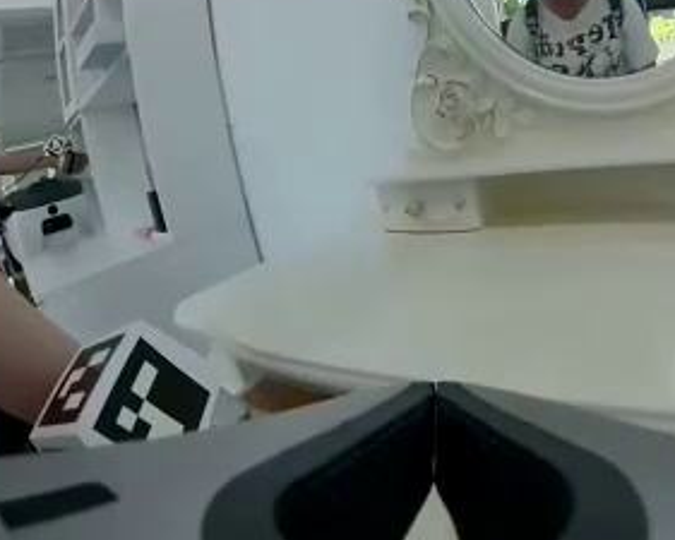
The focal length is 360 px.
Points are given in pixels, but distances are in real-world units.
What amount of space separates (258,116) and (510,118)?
634 mm

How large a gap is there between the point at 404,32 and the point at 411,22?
2.3 centimetres

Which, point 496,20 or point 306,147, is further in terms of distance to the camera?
point 306,147

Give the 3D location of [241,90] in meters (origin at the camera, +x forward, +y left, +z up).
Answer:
(0.888, 0.268, 0.454)

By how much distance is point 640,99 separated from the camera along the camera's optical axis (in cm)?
35.7

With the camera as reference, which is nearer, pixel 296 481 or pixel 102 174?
pixel 296 481

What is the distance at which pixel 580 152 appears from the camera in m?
0.444

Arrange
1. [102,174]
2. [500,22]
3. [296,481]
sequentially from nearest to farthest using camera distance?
[296,481], [500,22], [102,174]

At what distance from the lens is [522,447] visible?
68 millimetres

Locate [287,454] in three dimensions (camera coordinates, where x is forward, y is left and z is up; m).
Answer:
(0.075, 0.011, -0.038)

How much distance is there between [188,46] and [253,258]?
57.9 cm

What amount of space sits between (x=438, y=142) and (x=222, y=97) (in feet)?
2.010

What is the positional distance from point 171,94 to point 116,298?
0.501 m

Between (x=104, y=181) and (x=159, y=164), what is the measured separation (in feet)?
2.549

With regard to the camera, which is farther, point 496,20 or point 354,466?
point 496,20

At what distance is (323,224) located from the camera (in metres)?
0.893

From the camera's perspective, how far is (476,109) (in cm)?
53.7

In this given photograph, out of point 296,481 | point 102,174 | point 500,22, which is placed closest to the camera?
point 296,481

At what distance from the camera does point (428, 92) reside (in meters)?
0.579

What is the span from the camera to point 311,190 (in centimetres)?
87.0

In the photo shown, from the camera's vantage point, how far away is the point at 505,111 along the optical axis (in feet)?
1.653

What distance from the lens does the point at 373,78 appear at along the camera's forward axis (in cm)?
63.6

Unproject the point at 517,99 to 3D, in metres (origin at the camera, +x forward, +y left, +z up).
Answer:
(0.481, -0.278, 0.266)
